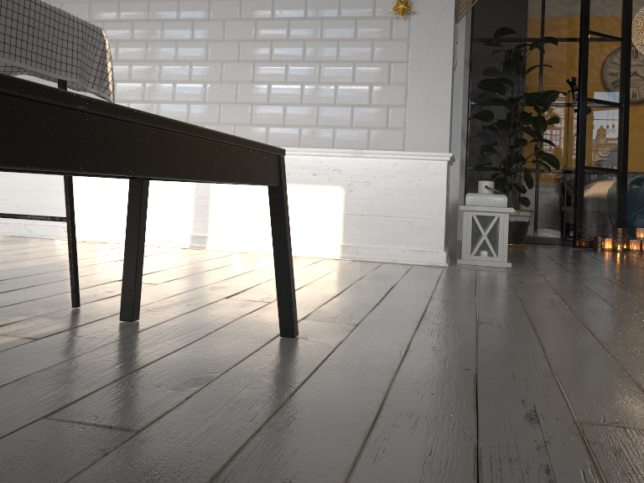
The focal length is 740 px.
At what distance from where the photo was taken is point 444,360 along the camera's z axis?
1.68 m

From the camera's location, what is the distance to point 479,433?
3.93ft

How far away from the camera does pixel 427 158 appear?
394 cm

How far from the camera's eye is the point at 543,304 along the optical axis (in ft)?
8.87

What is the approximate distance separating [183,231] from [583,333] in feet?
8.58

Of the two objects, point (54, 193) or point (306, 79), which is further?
point (54, 193)

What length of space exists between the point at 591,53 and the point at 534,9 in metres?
0.73

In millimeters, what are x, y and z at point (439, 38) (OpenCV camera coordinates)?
(627, -1073, 3880)

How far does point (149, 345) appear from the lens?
1665 mm

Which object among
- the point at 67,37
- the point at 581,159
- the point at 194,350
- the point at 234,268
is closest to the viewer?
the point at 194,350

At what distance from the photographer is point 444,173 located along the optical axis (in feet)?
12.9

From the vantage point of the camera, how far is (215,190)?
420cm

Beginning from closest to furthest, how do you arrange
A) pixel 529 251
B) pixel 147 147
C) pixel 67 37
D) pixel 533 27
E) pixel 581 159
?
1. pixel 147 147
2. pixel 67 37
3. pixel 529 251
4. pixel 581 159
5. pixel 533 27

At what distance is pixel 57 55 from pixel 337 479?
130cm

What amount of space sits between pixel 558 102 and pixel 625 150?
2.20ft

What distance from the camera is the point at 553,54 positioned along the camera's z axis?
6443 mm

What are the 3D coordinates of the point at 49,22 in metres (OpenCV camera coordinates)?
(-0.66, -0.53, 1.73)

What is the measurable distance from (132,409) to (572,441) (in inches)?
26.6

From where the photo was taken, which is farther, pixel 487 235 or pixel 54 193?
pixel 54 193

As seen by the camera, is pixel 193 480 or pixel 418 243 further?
pixel 418 243

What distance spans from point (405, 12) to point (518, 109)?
7.75ft

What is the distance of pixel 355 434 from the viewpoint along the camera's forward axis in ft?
3.75

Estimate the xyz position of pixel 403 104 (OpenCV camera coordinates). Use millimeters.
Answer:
(438, -733, 3940)
